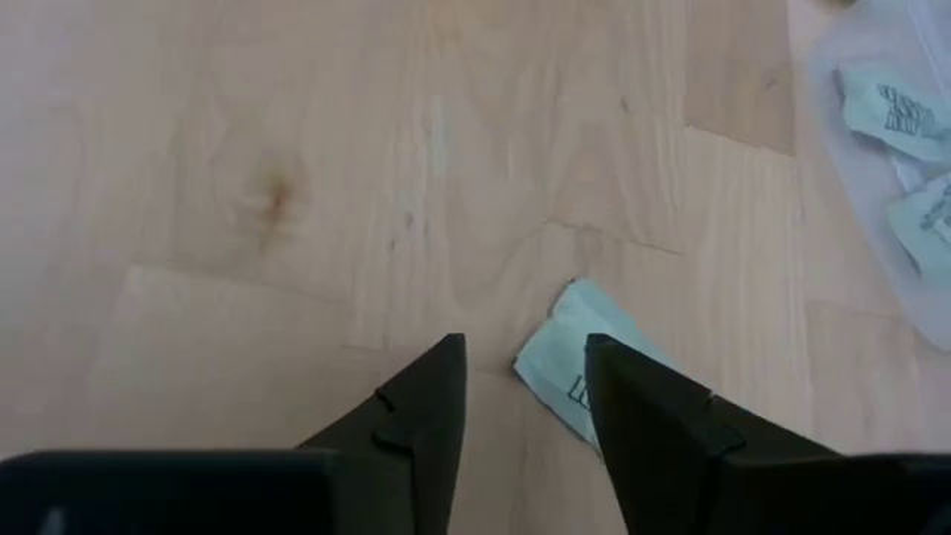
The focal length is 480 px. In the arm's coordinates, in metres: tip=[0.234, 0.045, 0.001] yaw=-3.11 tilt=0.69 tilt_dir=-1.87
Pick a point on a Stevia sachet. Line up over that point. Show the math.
Stevia sachet: pixel (572, 370)
Going straight down, the gripper lands at: (508, 357)
Error right in the picture ≈ 0.018 m
Error up in the picture ≈ -0.004 m
Picture right, in the arm's axes = (cos(yaw), sin(yaw)) = (cos(-3.11), sin(-3.11)) = (-1.000, -0.032)
Picture up, in the arm's axes = (-sin(yaw), cos(yaw)) = (0.032, -1.000)
Move = error right · picture right + error up · picture up = 0.018 · (-1.000, -0.032) + (-0.004) · (0.032, -1.000) = (-0.018, 0.003) m
New position = tip + move = (0.234, 0.045) + (-0.018, 0.003) = (0.216, 0.048) m
Length of the move = √((-0.018)² + 0.003²) = 0.018 m
Lined up to begin with (within 0.02 m)? 0.018 < 0.02, so yes
